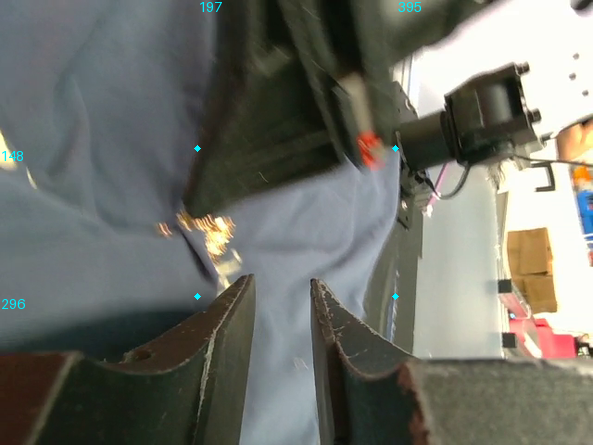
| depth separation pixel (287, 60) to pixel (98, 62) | 4.3 centimeters |
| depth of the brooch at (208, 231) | 19.6 centimeters |
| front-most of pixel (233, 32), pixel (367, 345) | Pixel (367, 345) |
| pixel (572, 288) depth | 202.0 centimeters |
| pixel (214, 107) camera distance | 14.9 centimeters |
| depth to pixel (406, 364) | 3.4 centimeters |
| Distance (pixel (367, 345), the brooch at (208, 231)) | 13.4 centimeters |
